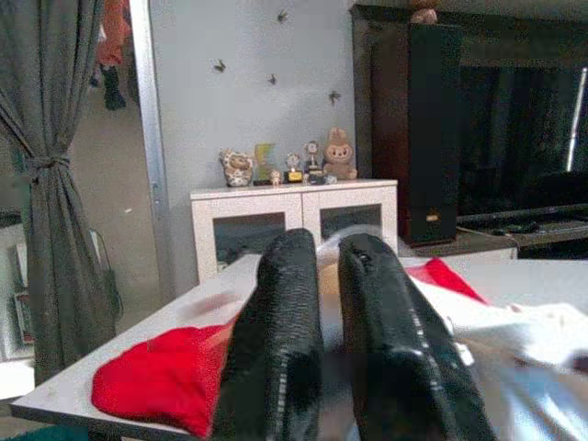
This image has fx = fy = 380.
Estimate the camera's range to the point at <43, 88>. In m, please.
Around 1.205 m.

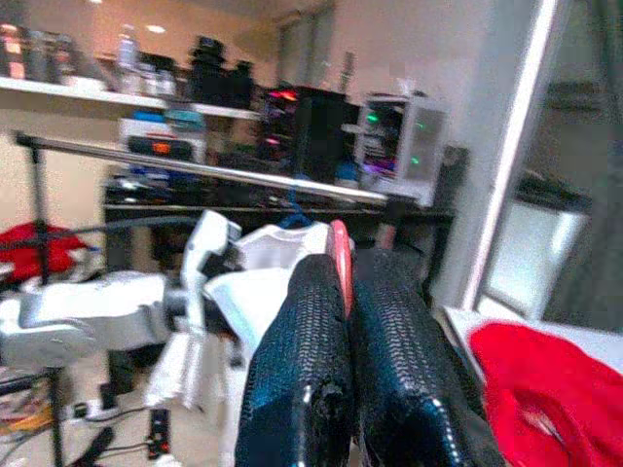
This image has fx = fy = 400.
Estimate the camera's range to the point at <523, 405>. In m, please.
Around 0.471 m.

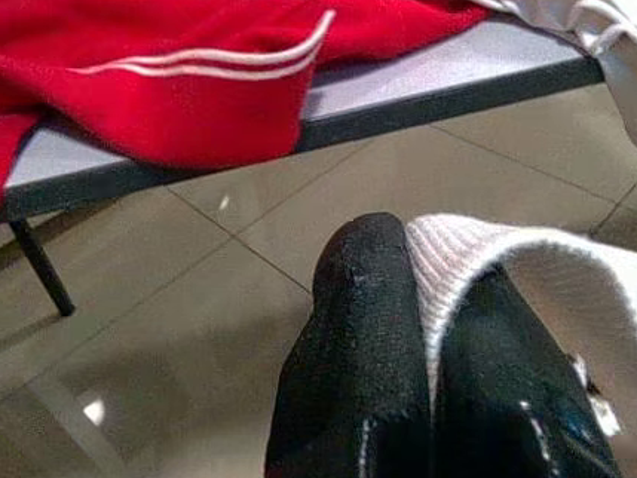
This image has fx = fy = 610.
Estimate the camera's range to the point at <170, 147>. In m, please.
Around 0.241 m.

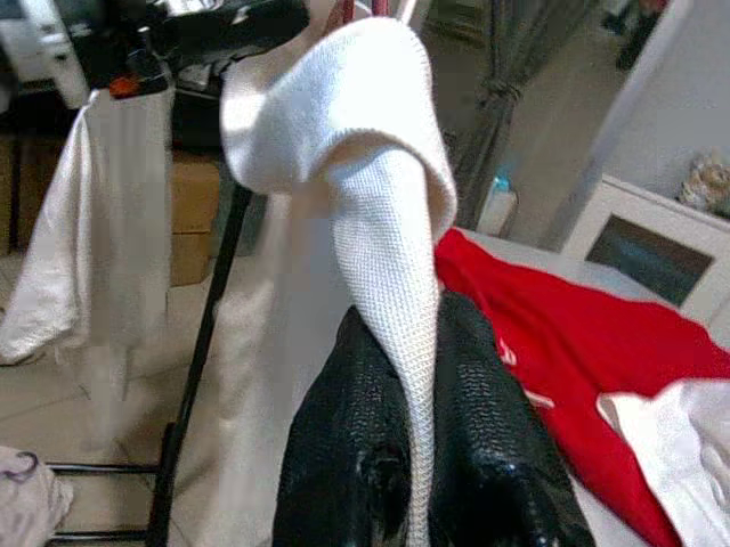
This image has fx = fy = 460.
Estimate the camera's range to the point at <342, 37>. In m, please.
Around 0.094 m.

